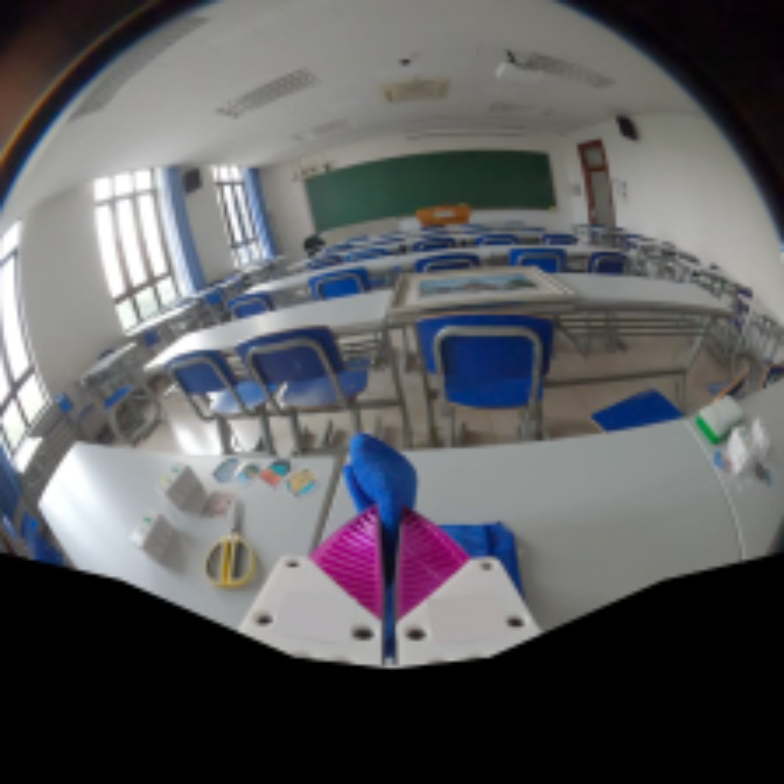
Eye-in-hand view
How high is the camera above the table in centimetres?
The camera is at 32.0 centimetres.

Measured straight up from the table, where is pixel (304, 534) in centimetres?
It's 0.0 centimetres up.

